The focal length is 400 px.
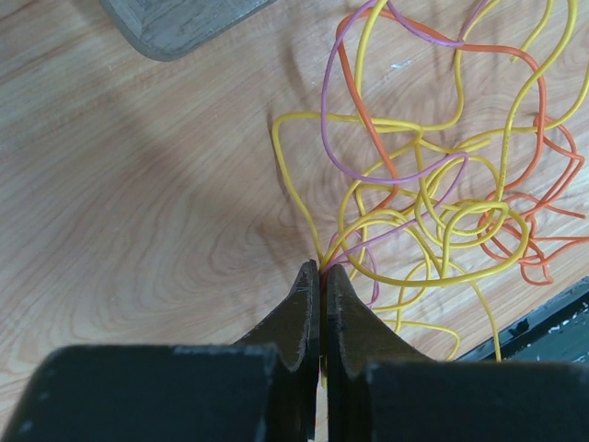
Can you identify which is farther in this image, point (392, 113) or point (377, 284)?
point (377, 284)

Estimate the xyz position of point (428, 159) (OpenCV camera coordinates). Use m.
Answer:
(0.053, -0.024, 0.155)

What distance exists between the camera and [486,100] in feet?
0.49

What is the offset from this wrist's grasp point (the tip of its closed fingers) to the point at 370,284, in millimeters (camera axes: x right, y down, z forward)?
(24, 11, 33)

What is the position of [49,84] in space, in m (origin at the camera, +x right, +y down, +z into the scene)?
(-0.061, -0.034, 0.104)

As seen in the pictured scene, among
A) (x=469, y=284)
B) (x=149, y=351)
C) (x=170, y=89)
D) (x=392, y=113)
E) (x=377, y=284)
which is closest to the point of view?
(x=149, y=351)

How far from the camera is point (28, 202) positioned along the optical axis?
0.12 m

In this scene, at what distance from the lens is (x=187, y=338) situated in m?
0.16

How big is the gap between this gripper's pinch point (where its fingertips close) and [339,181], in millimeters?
34

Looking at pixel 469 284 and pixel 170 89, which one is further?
pixel 469 284

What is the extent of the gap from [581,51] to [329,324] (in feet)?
0.51

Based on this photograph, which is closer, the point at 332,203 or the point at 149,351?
the point at 149,351

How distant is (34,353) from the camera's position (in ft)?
0.47

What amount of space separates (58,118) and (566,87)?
18.6 cm

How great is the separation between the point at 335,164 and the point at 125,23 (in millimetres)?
80

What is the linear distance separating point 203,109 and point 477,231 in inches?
5.20

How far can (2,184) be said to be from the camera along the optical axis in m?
0.11

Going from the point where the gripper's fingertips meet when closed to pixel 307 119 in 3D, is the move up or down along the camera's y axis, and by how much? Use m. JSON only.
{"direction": "up", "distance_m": 0.052}

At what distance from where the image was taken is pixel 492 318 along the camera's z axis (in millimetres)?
235

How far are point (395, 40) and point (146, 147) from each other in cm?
8.4

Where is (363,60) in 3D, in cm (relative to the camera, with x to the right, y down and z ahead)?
(2.1, -4.9, 12.1)

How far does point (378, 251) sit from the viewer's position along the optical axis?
0.17 m

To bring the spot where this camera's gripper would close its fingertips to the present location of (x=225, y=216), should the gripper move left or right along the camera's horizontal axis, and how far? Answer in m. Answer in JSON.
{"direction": "left", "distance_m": 0.034}

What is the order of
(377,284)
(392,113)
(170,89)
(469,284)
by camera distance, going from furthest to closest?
1. (469,284)
2. (377,284)
3. (392,113)
4. (170,89)

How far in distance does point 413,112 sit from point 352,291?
0.07 meters

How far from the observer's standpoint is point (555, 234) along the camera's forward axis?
214 mm

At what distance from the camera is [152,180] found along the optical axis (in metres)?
0.12
